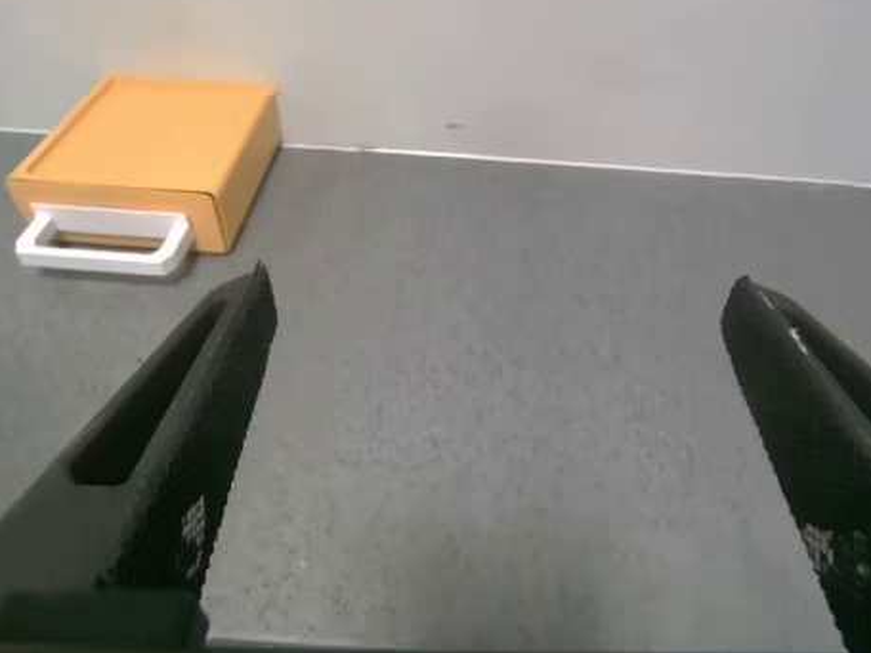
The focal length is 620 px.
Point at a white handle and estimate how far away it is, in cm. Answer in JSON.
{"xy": [77, 220], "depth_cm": 58.5}
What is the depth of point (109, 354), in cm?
52.9
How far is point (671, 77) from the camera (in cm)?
67.5
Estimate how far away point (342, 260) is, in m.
0.619
